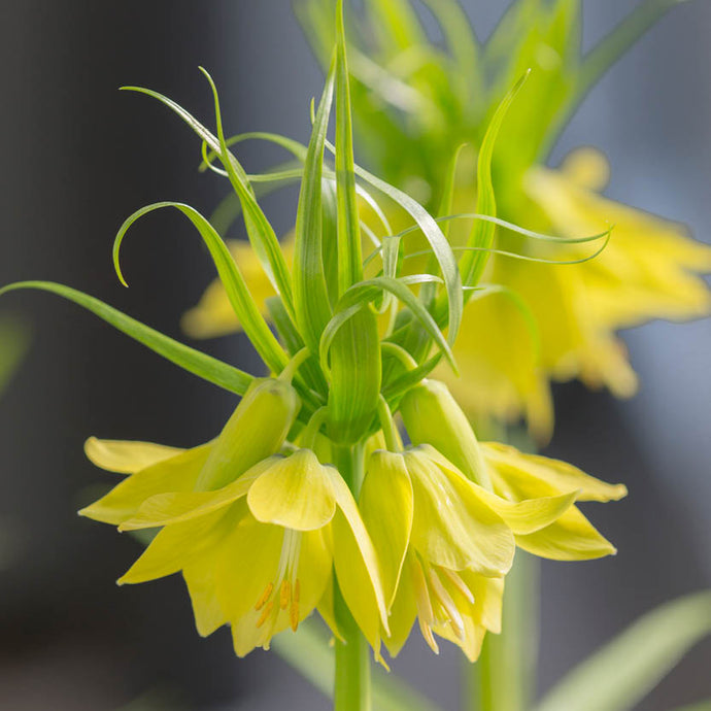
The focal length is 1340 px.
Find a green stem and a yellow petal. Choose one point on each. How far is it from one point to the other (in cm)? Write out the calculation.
Green stem: at (345, 621), depth ≈ 36.3 cm
Yellow petal: at (358, 566), depth ≈ 34.1 cm
Difference in the image plane ≈ 1.9 cm
Depth difference = 36.3 - 34.1 = 2.2 cm
Straight-line distance = √(difference in the image plane² + depth difference²) = √(1.9² + 2.2²) = 2.9 cm
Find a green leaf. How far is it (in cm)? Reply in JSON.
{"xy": [312, 233], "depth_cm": 36.3}
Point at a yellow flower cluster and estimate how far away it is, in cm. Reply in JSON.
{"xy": [328, 539], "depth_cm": 37.6}
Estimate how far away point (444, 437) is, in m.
0.37
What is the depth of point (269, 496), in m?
0.34
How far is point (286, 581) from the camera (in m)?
0.37
